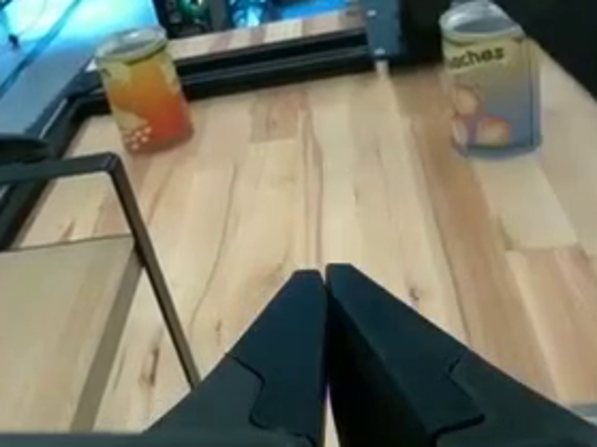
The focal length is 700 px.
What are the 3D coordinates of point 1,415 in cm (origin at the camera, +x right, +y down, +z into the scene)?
(-8.2, 5.3, 18.8)

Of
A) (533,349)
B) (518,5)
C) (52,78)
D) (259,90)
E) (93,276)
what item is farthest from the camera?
(52,78)

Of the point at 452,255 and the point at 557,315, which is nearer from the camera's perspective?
the point at 557,315

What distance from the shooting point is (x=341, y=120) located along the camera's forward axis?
60.9cm

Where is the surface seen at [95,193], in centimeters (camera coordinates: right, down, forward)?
(-17.4, -2.6, 58.2)

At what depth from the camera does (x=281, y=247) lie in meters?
0.477

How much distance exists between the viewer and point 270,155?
0.581 metres

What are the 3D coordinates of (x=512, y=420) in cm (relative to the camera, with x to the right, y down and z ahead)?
(1.8, 1.7, 6.3)

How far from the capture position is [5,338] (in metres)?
0.214

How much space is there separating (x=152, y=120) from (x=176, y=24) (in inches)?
80.29

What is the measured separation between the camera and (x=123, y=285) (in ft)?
0.762

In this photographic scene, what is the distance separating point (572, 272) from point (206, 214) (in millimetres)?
256

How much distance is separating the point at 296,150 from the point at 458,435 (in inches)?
20.73

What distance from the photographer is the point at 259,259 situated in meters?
0.470

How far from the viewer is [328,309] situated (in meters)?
0.092

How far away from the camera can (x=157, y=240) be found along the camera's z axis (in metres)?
0.510

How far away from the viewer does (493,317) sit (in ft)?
1.292

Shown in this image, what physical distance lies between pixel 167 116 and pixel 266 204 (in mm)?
148

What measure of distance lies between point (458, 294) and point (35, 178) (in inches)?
10.37

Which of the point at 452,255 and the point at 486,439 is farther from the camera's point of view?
the point at 452,255

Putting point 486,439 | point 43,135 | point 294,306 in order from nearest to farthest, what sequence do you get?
point 486,439 < point 294,306 < point 43,135

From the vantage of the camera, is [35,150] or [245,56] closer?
[35,150]

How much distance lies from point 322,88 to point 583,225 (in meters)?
0.304
